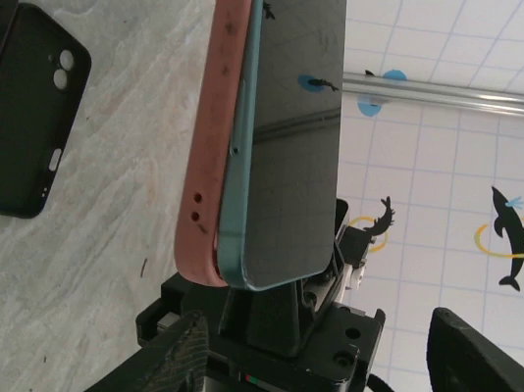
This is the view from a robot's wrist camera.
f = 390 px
Query: fingers to the empty black case at (34, 118) how far
[centimetres] Tell me briefly.
Result: My estimate: 30.6 centimeters.
Query: Checking alignment with the salmon-pink phone case at (221, 126): does the arm go left or right? Tell me briefly.
Result: Left.
Query: How much farther forward along the approach axis is the salmon-pink phone case at (221, 126) than the fingertips? [centimetres] Answer in a sentence.
Result: The salmon-pink phone case at (221, 126) is 2.2 centimeters ahead.
